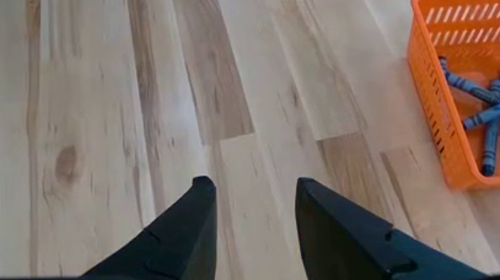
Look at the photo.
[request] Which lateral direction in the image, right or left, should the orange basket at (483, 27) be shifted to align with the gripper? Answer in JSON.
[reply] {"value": "left"}
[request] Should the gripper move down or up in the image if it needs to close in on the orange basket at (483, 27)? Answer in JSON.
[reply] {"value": "up"}
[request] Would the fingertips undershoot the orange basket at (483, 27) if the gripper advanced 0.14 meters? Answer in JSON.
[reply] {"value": true}
